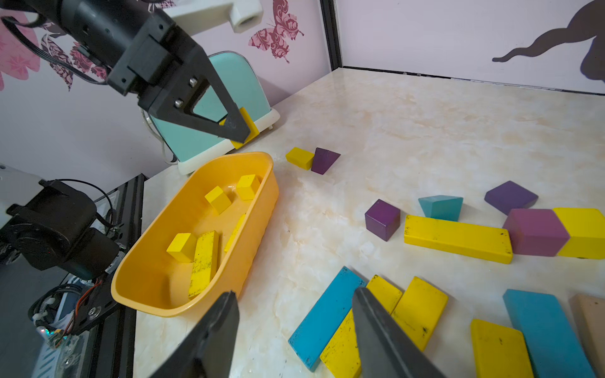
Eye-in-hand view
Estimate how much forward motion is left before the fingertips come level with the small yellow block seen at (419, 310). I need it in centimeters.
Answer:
5.9 centimeters
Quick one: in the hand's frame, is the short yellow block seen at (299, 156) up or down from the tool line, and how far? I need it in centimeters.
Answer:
down 5.3 centimeters
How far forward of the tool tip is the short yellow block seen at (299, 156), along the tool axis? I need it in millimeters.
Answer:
322 millimeters
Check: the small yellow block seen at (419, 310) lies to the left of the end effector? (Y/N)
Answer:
N
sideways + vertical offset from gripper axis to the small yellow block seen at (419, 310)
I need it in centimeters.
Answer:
right 10.9 centimeters, down 9.1 centimeters
